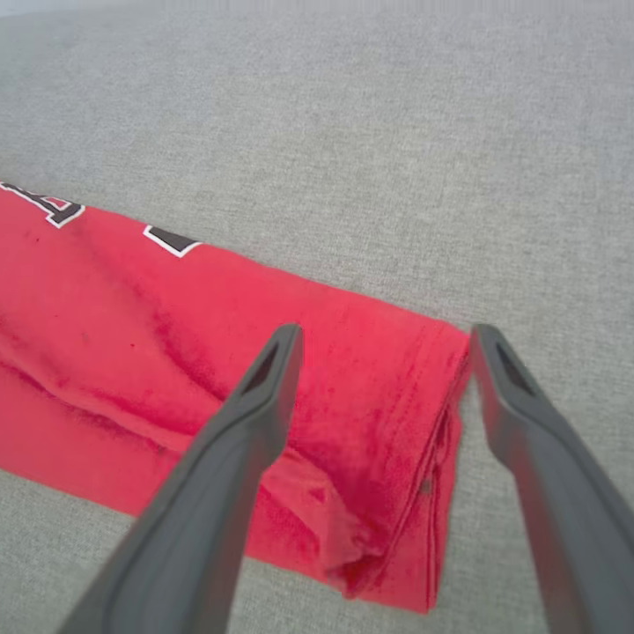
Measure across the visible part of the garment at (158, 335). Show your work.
Actual size ~ 12.8 cm
Edges: (101, 503), (191, 239)
Size in pixels = sqrt((191 - 101)**2 + (503 - 239)**2) = 279 px
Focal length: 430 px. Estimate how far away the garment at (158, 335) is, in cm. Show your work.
Depth = focal length * actual size / size in pixels = 430 * 12.8 / 279 = 19.7 cm
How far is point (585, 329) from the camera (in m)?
0.182
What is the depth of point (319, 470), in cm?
15.9
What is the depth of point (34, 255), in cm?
22.1
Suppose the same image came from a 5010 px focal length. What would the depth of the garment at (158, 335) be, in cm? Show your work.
Depth = focal length * actual size / size in pixels = 5010 * 12.8 / 279 = 229.8 cm
